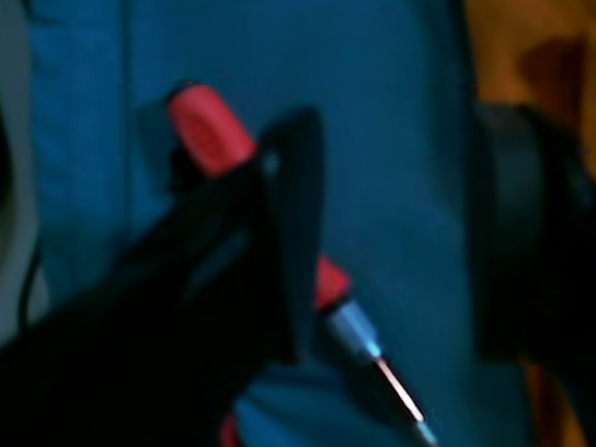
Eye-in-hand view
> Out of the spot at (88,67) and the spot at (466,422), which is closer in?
The spot at (466,422)
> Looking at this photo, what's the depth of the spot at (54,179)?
20.9 centimeters
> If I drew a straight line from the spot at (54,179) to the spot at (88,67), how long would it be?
3.8 centimeters
